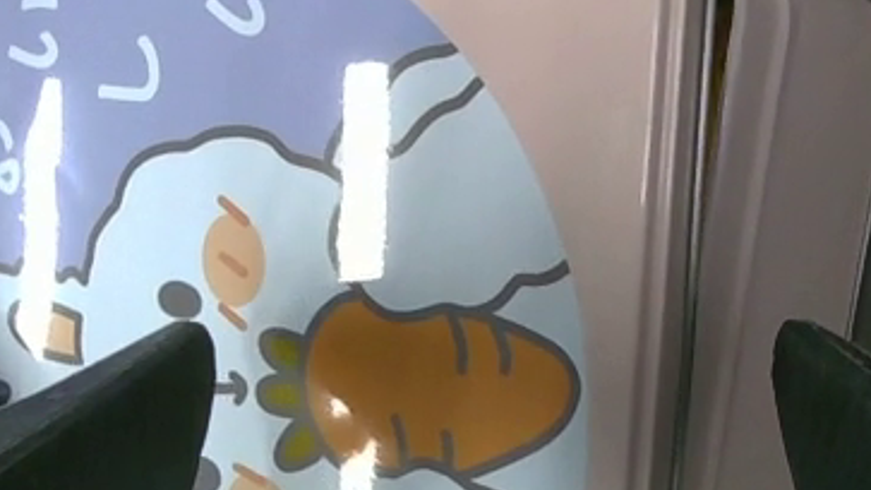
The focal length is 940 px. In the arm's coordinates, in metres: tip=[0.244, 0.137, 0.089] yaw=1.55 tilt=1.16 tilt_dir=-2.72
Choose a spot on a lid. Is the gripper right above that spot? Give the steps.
Lid: at (349, 109)
Where the gripper would land: (492, 342)
Offset right in the image ≈ -0.009 m
Offset up in the image ≈ 0.036 m
Image right, in the arm's axes = (cos(yaw), sin(yaw)) = (cos(1.55), sin(1.55)) = (0.021, 1.000)
Image up, in the arm's axes = (-sin(yaw), cos(yaw)) = (-1.000, 0.021)
Move = offset right × image right + offset up × image up = -0.009 × (0.021, 1.000) + 0.036 × (-1.000, 0.021) = (-0.036, -0.008) m
New position = tip + move = (0.244, 0.137) + (-0.036, -0.008) = (0.208, 0.129) m
Length of the move = √((-0.036)² + (-0.008)²) = 0.037 m
Lined up (within 0.02 m)? 0.037 ≥ 0.02, so no
